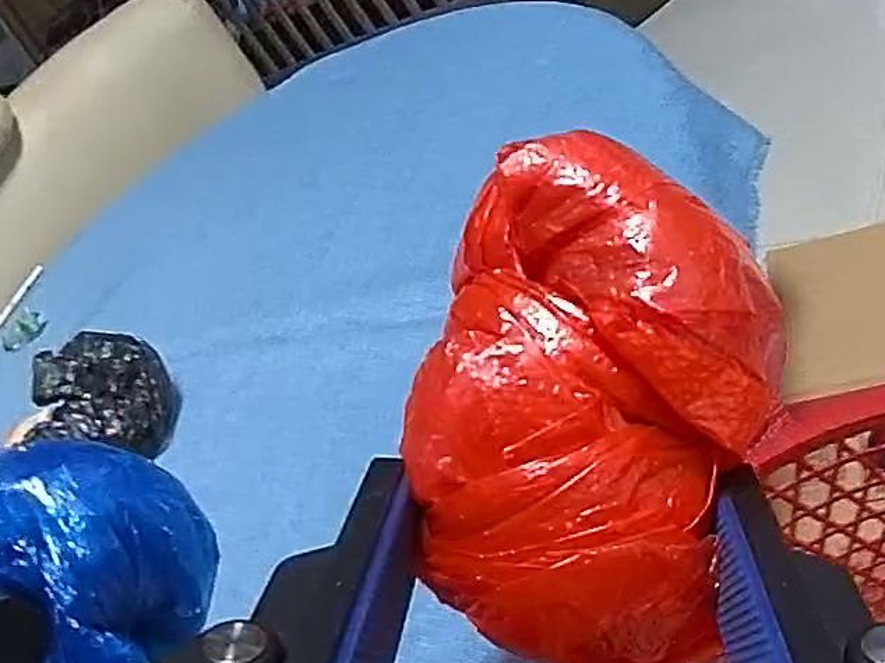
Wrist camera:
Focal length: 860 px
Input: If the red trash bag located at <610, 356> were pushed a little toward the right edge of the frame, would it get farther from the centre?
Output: yes
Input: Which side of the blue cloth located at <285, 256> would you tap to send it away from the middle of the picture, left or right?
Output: right
